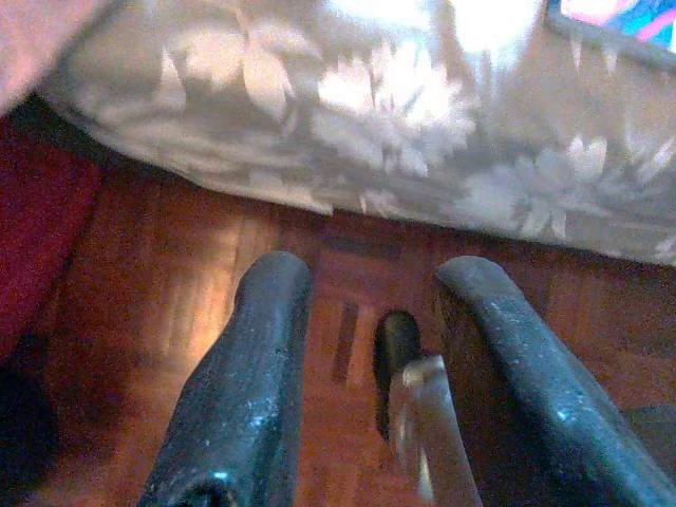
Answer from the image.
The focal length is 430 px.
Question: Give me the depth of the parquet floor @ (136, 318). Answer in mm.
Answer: Roughly 643 millimeters.

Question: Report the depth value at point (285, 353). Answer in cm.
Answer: Its depth is about 6.6 centimeters.

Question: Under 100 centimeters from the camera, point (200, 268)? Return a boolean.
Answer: true

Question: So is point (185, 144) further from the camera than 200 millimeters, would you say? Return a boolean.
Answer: true

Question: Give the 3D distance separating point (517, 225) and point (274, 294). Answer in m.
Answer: Close to 0.403 meters.

